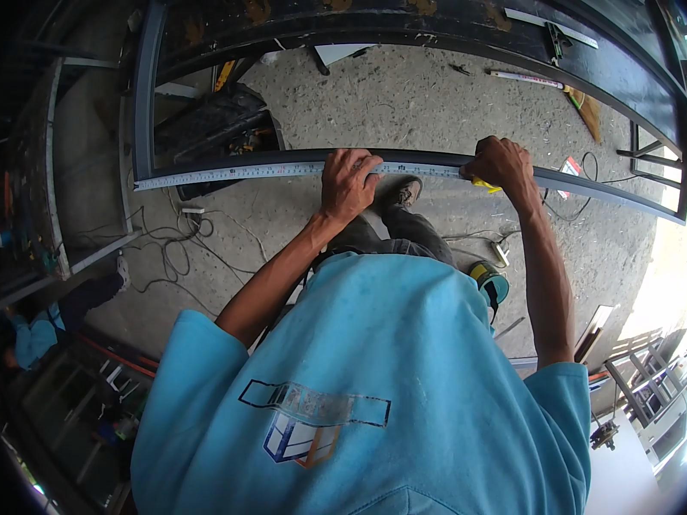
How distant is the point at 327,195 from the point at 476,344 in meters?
0.303

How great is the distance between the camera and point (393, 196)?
1.138 m

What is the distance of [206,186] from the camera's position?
1.150 metres

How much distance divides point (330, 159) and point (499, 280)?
103.4 cm

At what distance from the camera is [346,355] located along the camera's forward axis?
0.223 meters

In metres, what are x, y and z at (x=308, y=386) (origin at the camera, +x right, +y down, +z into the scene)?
(-0.029, 0.103, 0.192)

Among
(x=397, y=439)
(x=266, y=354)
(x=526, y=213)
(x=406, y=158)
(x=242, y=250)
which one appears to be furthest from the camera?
(x=242, y=250)

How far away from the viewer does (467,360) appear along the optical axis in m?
0.237

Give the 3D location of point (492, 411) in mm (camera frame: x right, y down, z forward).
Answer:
(131, 139, 178)

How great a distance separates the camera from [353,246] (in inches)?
19.38

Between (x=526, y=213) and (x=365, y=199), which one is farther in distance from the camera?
(x=365, y=199)

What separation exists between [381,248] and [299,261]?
15.2cm

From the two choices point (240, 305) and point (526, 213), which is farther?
point (240, 305)

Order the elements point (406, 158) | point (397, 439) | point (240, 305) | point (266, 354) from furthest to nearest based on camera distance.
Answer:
point (406, 158)
point (240, 305)
point (266, 354)
point (397, 439)

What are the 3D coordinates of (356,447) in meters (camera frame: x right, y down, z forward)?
(0.007, 0.129, 0.144)

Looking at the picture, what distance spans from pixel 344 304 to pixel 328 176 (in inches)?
8.18

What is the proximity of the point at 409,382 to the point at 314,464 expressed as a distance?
0.334ft

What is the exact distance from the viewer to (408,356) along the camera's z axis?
21.8 cm

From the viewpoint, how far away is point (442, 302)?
0.301m

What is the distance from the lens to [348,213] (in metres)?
0.404

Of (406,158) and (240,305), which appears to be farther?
(406,158)

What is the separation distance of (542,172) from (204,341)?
5.019ft

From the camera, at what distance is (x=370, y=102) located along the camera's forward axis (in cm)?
105.3
